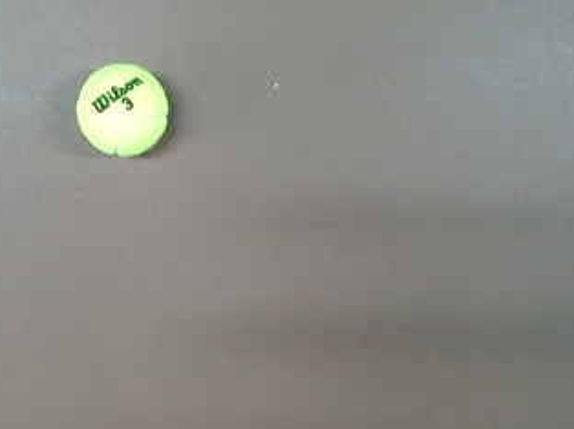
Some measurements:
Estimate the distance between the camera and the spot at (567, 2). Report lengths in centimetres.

61.4

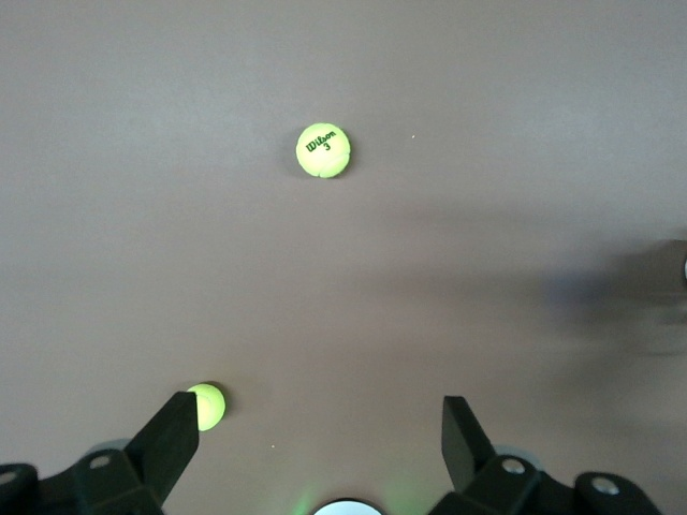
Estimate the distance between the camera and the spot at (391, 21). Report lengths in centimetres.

53.3

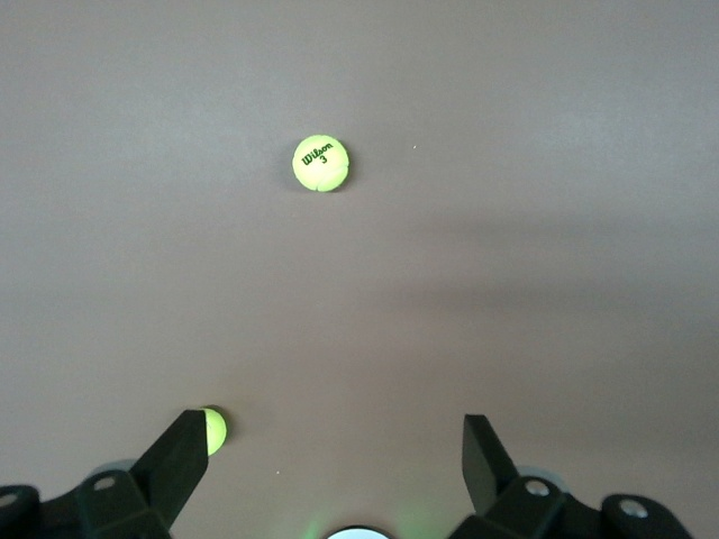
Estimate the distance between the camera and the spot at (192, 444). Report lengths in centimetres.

14.0

